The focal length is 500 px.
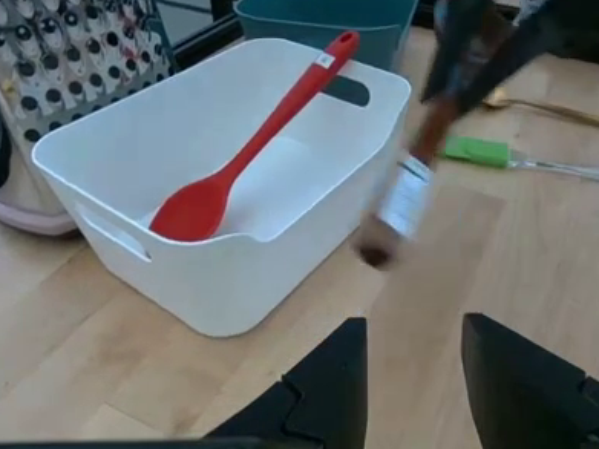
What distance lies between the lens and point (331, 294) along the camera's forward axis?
0.296m

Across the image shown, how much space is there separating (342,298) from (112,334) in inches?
5.10

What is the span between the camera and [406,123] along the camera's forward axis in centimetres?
43.9

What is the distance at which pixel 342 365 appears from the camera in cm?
7.9

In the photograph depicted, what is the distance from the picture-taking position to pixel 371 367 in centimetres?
25.7

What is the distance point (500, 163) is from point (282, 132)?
0.583ft

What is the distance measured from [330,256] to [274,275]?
62 millimetres

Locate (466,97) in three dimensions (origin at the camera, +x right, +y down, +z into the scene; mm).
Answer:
(70, -53, 201)

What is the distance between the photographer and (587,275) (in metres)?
0.291

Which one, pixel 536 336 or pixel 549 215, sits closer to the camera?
pixel 536 336

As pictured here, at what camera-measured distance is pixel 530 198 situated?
0.350m

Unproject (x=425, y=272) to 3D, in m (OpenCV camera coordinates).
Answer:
(0.079, 0.030, 0.304)

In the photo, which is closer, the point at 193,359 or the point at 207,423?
the point at 207,423

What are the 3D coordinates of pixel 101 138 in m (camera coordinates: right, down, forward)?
(-0.112, -0.049, 0.303)

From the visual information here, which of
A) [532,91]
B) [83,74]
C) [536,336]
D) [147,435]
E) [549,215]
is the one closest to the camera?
[147,435]

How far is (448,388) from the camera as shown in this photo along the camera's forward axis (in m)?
0.244

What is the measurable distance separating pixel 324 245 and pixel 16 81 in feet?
0.609

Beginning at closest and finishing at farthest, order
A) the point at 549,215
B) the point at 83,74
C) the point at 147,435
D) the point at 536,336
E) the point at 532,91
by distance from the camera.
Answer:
the point at 147,435 → the point at 536,336 → the point at 83,74 → the point at 549,215 → the point at 532,91

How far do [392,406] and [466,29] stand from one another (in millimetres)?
176

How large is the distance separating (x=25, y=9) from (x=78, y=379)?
189 mm

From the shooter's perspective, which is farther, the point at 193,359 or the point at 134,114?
the point at 134,114

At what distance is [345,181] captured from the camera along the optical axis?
289mm

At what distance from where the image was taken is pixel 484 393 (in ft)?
0.279
